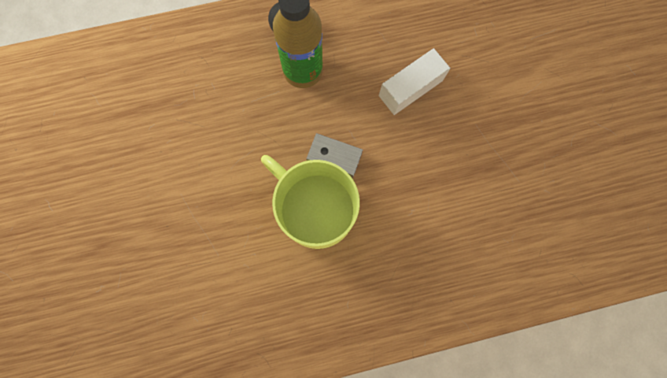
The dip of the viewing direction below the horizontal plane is 79°.
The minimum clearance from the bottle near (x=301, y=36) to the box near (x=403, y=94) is 78 millimeters.
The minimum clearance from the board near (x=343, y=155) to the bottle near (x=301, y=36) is 68 millimeters.
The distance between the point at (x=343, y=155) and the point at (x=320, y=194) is 54 millimeters.
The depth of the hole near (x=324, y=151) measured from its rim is 15 millimeters.
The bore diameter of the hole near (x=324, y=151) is 10 millimeters.
